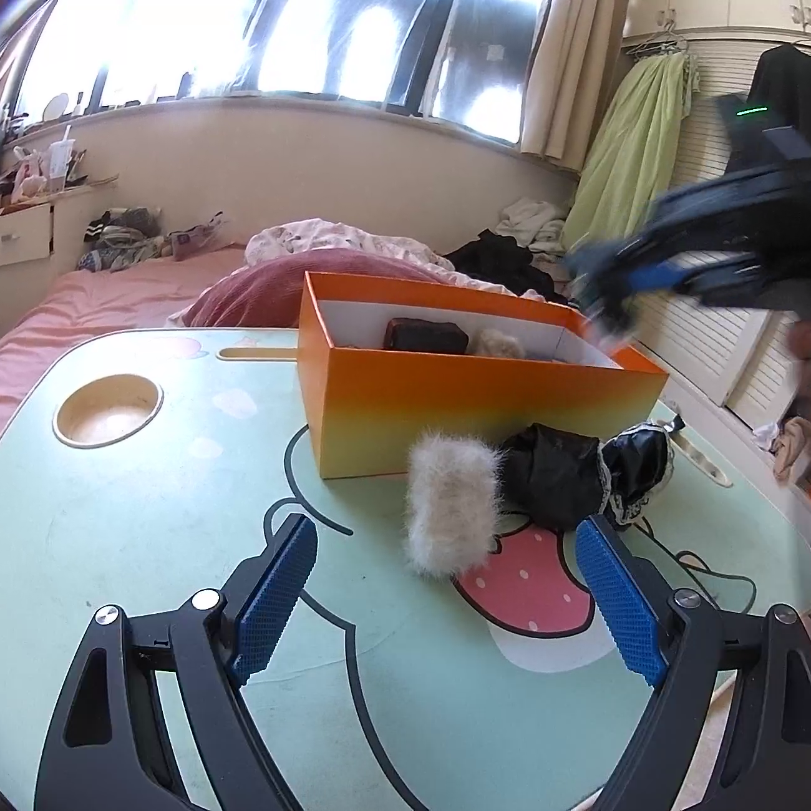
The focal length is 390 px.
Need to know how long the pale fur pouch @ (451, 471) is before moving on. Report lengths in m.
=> close to 0.053 meters
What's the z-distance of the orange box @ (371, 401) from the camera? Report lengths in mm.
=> I'd estimate 163 millimeters.
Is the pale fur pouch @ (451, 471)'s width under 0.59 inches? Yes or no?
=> no
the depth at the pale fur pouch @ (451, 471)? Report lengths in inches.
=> Around 5.4 inches.
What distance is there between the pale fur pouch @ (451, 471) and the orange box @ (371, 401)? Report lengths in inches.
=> 2.0 inches or so.
